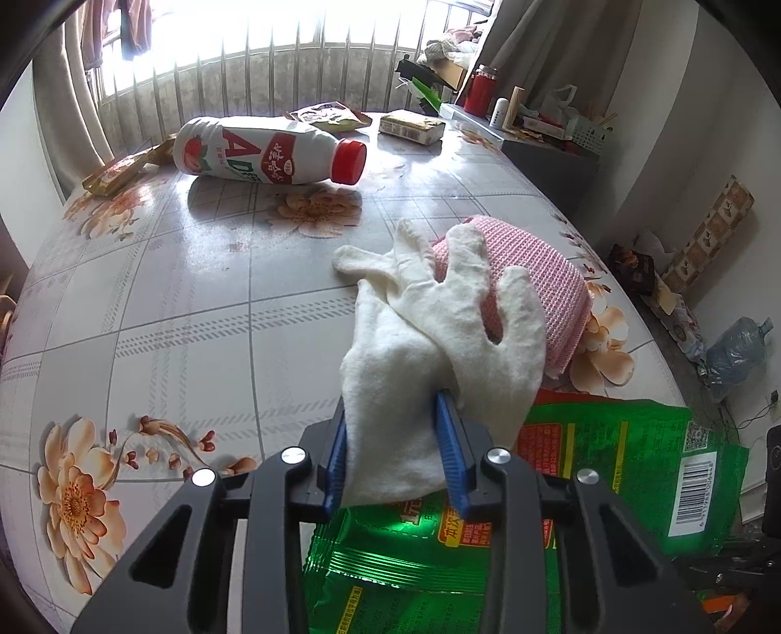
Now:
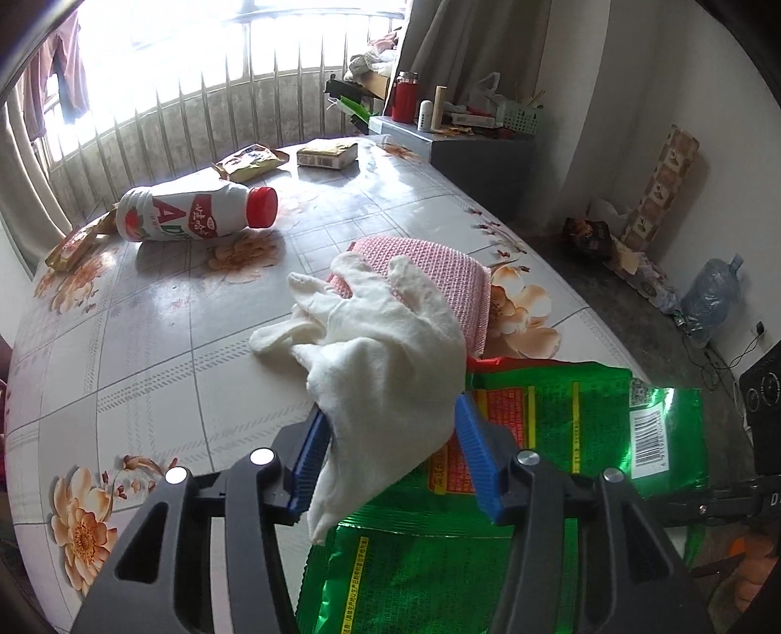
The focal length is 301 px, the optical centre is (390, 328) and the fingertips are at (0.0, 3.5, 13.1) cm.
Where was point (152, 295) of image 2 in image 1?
[205, 233]
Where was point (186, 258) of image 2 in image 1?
[251, 200]
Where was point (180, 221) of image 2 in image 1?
[252, 158]
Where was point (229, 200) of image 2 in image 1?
[314, 146]
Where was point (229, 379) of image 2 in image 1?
[295, 345]
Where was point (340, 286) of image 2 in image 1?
[441, 262]
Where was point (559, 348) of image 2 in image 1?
[632, 376]
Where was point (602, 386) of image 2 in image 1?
[654, 427]
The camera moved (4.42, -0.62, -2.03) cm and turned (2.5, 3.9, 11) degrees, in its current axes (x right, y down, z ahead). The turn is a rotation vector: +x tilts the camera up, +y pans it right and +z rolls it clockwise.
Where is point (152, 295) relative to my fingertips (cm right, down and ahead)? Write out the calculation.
Same point in image 1: (205, 233)
Lens distortion: too large to triangulate
Depth ≈ 20.3 cm
Right of the camera ≈ -20.9 cm
Down from the camera ≈ -2.9 cm
Offset = (right, down, depth) − fingertips = (-20.9, -2.9, 20.3) − (0.0, 3.5, 13.1) = (-20.9, -6.4, 7.2) cm
Would closing now pinch that exact spot? no
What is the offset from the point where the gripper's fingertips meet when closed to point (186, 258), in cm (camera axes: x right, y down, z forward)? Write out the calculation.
Same point in image 1: (251, 200)
Lens distortion: too large to triangulate
Depth ≈ 23.5 cm
Right of the camera ≈ -19.5 cm
Down from the camera ≈ -6.8 cm
Offset = (right, down, depth) − fingertips = (-19.5, -6.8, 23.5) − (0.0, 3.5, 13.1) = (-19.5, -10.3, 10.4) cm
Would closing now pinch that exact spot? no
